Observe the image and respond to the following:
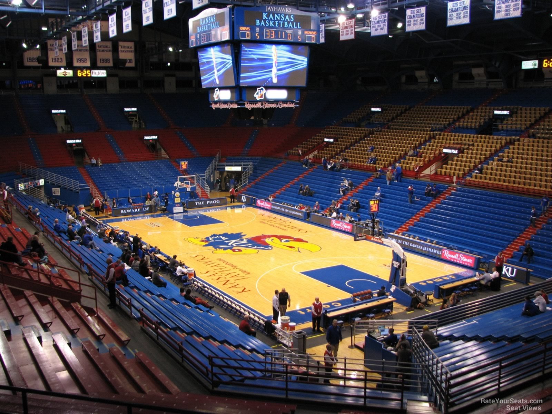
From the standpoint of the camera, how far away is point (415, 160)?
35.5 metres

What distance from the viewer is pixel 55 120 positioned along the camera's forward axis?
46.9 m

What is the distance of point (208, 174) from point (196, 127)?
24.2ft

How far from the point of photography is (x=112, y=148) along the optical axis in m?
45.1

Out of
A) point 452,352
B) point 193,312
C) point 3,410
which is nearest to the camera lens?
point 3,410

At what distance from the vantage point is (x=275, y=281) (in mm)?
22484

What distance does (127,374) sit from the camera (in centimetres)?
1002

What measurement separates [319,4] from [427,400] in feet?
75.7

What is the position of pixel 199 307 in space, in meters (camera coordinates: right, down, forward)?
(-2.56, 3.35, 17.42)

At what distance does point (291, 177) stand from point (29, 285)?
29401 millimetres

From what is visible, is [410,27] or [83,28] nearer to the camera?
[410,27]

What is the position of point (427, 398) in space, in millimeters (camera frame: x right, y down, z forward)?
(2910, 3669, 10008)

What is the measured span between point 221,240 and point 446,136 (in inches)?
710

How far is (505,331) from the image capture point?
13344 mm

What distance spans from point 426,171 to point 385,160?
3594 millimetres

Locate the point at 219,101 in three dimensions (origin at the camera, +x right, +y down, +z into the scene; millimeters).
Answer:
(-2058, -3809, 18953)

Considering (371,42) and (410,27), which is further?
(371,42)

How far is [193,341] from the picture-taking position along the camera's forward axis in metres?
12.9

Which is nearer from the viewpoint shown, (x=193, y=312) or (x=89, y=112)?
(x=193, y=312)

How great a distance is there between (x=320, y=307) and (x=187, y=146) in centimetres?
3374

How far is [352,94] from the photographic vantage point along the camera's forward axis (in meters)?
52.4

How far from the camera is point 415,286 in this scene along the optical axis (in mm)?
22125

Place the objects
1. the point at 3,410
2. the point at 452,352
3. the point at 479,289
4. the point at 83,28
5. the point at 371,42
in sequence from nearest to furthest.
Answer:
the point at 3,410, the point at 452,352, the point at 479,289, the point at 83,28, the point at 371,42
